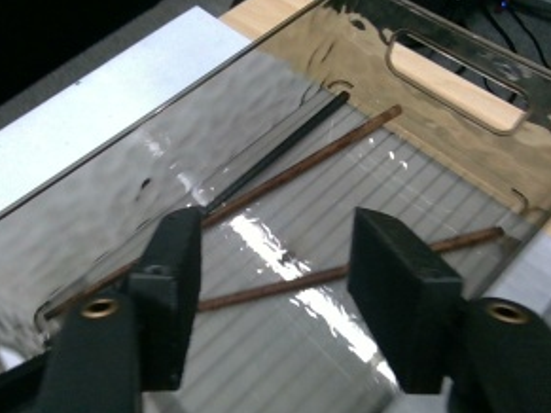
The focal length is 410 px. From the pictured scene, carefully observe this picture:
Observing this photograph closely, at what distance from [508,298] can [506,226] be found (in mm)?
41

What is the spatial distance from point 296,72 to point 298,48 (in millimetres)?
18

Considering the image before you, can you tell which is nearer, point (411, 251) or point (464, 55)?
point (411, 251)

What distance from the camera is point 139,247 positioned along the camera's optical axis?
0.778 ft

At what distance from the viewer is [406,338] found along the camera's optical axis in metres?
0.077

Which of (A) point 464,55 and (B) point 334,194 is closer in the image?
(A) point 464,55

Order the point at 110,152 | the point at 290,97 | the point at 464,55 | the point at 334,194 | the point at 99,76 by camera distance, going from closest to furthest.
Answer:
the point at 110,152
the point at 464,55
the point at 334,194
the point at 290,97
the point at 99,76

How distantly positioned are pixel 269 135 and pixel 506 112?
0.457 ft

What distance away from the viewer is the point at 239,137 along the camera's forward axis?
0.259 meters

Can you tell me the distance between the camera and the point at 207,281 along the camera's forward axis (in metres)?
0.225

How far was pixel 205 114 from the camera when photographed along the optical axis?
0.220 meters

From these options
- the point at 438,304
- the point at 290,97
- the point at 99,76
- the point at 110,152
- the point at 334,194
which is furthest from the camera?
the point at 99,76

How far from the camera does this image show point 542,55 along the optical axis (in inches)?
51.11

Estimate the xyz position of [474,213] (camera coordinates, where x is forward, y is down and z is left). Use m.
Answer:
(0.245, 0.004, -0.112)

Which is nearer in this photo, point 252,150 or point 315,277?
point 315,277

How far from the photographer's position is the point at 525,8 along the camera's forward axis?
1403 mm

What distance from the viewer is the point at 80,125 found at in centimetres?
28.6

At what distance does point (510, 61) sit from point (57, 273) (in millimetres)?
253

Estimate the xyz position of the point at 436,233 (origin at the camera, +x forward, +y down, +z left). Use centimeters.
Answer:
(23.9, 1.5, -8.9)

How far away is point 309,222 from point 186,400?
11.6cm

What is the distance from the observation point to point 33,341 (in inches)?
7.86

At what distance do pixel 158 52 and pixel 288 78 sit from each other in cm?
12.8

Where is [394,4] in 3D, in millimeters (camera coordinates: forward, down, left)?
(233, -111, -65)
